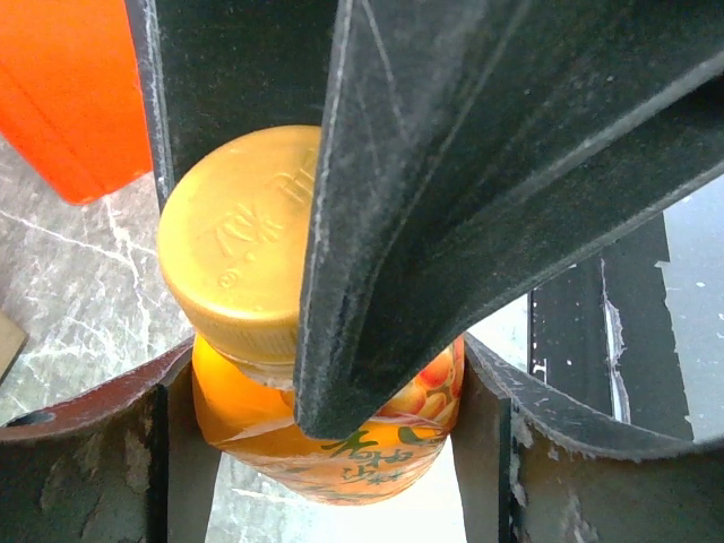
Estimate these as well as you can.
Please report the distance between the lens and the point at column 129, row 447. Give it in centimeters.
7.7 centimeters

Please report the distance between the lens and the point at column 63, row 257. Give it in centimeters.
52.1 centimeters

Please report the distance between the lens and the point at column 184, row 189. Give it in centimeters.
7.8 centimeters

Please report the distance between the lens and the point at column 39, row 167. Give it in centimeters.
51.2 centimeters

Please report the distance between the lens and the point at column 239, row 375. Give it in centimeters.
9.5 centimeters

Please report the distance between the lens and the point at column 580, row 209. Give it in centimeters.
6.7 centimeters

